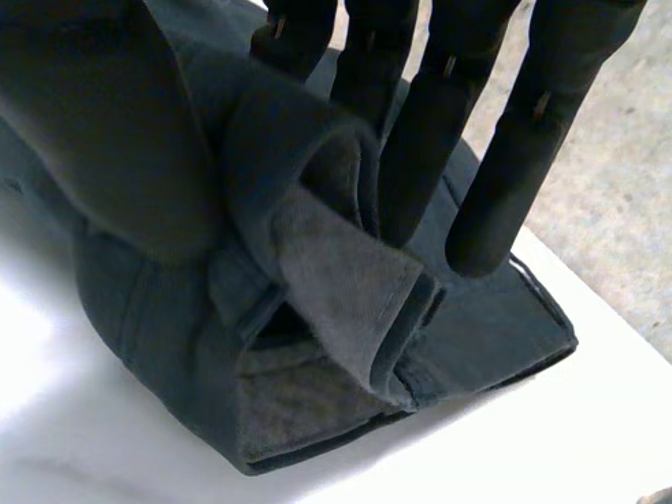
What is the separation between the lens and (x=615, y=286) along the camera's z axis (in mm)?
539

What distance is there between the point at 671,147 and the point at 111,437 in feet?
1.711

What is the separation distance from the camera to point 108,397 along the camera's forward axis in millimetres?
153

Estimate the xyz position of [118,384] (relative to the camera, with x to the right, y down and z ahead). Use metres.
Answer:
(-0.066, 0.040, 0.158)

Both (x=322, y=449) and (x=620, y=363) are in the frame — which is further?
(x=620, y=363)

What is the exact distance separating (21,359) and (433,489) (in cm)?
15.2

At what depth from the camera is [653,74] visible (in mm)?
491

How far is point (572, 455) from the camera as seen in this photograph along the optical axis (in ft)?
0.943

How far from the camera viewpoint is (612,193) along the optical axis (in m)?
0.524

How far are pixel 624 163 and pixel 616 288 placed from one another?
0.120 meters

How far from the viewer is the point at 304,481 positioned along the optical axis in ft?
0.570

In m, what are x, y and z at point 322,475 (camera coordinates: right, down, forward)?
(-0.005, 0.075, 0.179)

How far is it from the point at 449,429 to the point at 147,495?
5.60 inches

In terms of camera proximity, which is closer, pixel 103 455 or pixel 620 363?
pixel 103 455

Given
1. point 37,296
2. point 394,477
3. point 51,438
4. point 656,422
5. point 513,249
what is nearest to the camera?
point 51,438

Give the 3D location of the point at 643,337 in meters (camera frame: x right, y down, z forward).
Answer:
(0.299, 0.083, 0.536)

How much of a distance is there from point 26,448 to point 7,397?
0.015 meters

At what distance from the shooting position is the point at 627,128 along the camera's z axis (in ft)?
1.666

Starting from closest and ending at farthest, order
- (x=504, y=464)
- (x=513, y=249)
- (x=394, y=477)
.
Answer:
1. (x=394, y=477)
2. (x=504, y=464)
3. (x=513, y=249)

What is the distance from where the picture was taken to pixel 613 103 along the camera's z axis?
0.509m

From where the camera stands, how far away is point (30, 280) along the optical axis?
0.165 m

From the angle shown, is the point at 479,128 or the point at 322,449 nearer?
the point at 322,449
